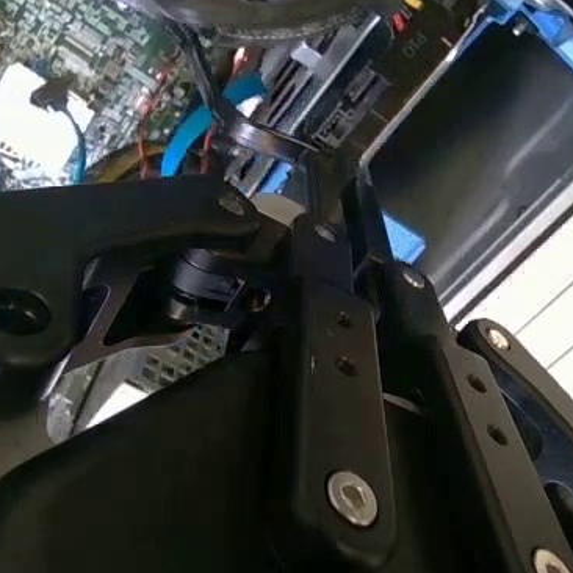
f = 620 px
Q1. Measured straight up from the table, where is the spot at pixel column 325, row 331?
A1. approximately 244mm

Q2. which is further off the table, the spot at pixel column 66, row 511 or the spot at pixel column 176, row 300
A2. the spot at pixel column 66, row 511

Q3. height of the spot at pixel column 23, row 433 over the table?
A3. approximately 266mm

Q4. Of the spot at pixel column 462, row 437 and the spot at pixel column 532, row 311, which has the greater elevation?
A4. the spot at pixel column 462, row 437

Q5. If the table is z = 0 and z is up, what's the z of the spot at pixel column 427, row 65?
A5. approximately 142mm

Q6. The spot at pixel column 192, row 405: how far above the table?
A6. approximately 258mm

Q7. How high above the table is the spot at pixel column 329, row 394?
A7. approximately 256mm

